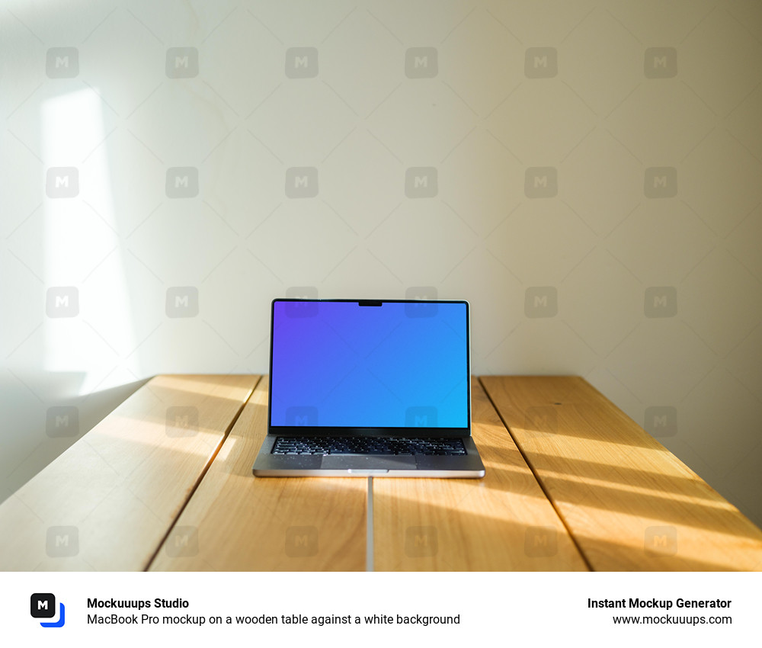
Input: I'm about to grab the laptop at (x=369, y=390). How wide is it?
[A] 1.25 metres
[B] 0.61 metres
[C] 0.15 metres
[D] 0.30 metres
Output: D
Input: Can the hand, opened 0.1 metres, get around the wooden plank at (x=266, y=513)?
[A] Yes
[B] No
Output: B
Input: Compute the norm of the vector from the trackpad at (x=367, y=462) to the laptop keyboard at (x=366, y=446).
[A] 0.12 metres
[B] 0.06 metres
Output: B
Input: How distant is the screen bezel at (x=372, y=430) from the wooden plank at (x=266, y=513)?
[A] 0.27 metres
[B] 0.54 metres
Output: A
